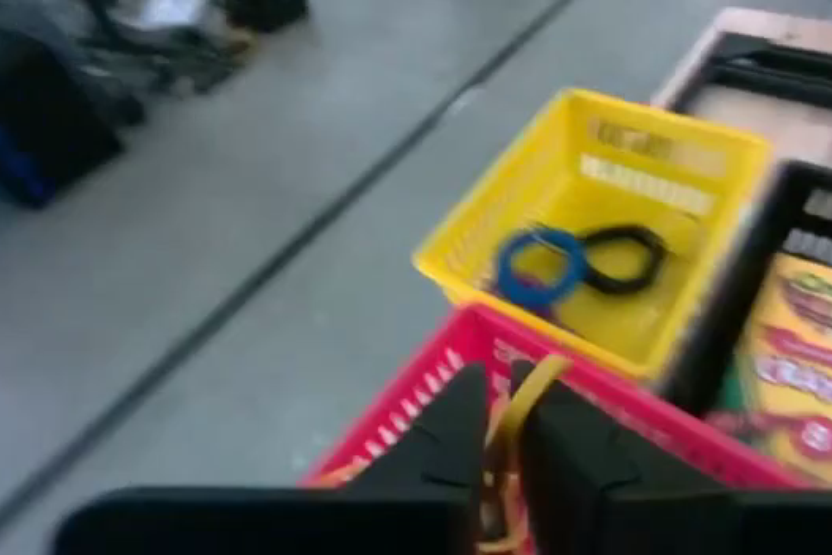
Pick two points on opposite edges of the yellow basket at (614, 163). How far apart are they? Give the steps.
Actual size ~ 11.3 cm
Opposite edges: (493, 167), (713, 271)
Apparent size = sqrt((713 - 493)**2 + (271 - 167)**2) = 243 px
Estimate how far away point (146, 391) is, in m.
1.275
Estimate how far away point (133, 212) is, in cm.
170.4
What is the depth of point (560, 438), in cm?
7.1
